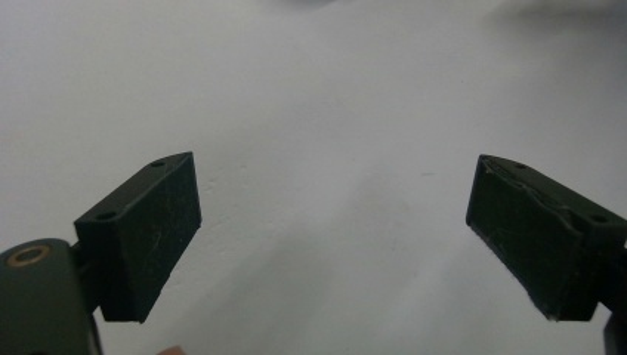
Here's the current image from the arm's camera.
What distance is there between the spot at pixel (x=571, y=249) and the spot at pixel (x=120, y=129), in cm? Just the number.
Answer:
19.1
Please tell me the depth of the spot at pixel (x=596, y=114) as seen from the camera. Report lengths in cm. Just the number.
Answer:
19.4
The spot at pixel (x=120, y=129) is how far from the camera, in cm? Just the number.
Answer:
17.0
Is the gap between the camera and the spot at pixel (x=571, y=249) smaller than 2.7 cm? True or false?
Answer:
false
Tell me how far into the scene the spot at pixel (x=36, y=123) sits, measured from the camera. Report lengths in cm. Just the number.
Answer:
16.8
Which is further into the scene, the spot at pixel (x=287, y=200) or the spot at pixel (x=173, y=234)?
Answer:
spot at pixel (x=287, y=200)
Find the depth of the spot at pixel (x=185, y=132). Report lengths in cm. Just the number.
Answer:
17.1
